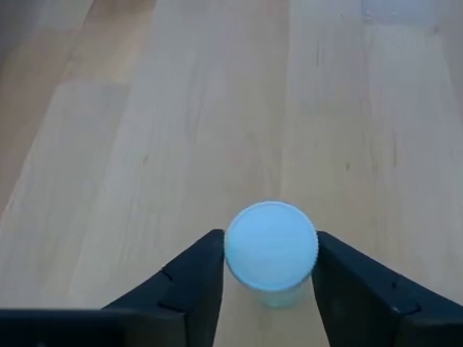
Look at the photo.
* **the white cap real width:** 2.6 cm
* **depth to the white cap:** 9.6 cm
